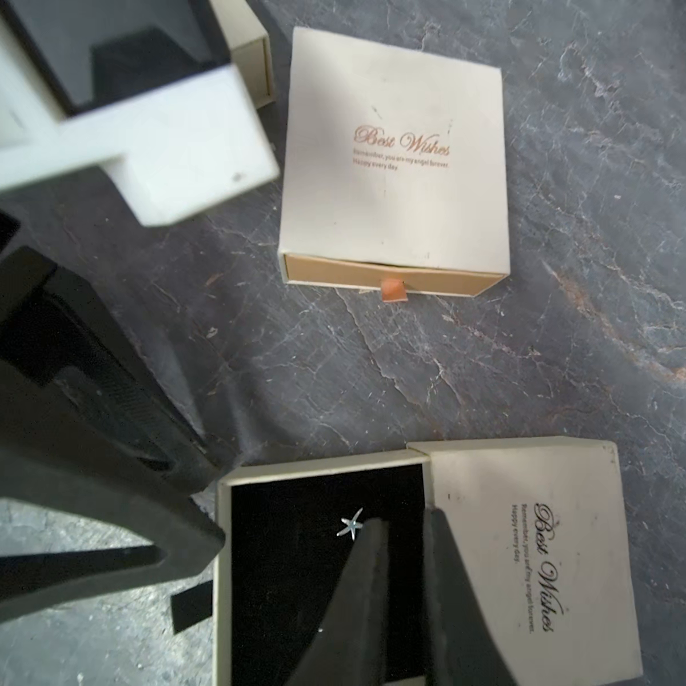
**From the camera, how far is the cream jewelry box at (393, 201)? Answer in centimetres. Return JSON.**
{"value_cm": 15.2}

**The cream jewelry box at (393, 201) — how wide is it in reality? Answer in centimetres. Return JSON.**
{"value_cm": 9.1}

